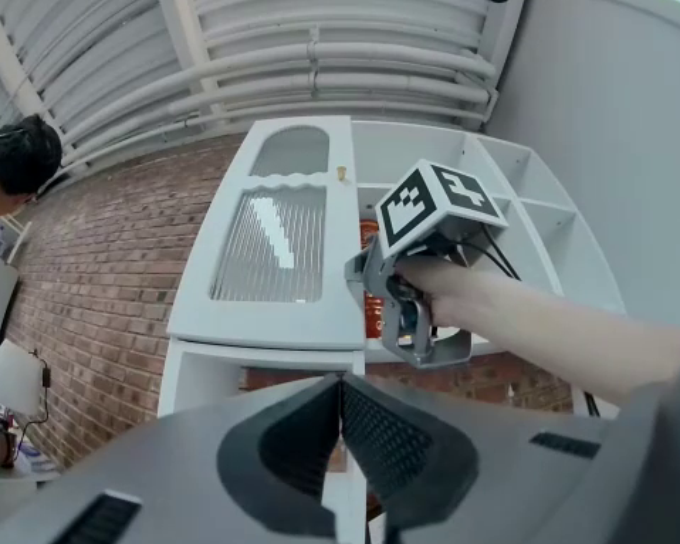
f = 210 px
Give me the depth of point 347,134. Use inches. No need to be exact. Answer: about 20 inches
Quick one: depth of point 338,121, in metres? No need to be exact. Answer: about 0.54 metres
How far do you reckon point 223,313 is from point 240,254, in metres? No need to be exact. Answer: about 0.10 metres
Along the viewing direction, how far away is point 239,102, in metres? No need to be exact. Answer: about 0.99 metres
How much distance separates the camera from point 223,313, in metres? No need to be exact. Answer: about 0.28 metres
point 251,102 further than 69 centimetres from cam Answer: yep
